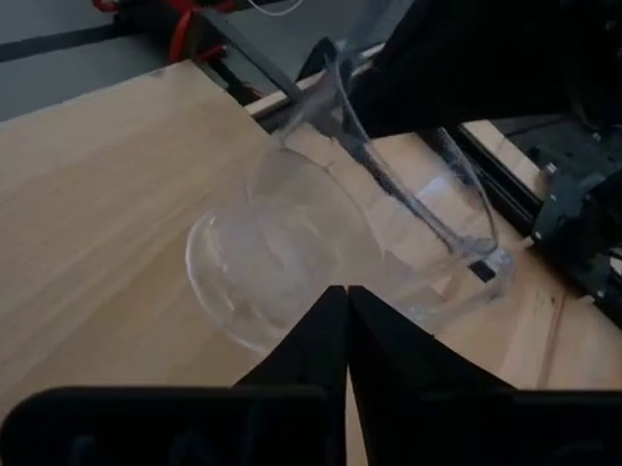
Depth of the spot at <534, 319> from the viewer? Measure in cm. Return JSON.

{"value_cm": 49.0}

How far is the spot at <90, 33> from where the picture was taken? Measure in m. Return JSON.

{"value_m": 1.598}

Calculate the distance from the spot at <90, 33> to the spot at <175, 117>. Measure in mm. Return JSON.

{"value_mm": 1744}

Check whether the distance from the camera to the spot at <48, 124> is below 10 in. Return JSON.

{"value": true}

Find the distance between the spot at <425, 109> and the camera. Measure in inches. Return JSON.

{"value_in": 5.4}

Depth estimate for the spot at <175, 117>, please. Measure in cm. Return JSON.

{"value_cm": 20.6}

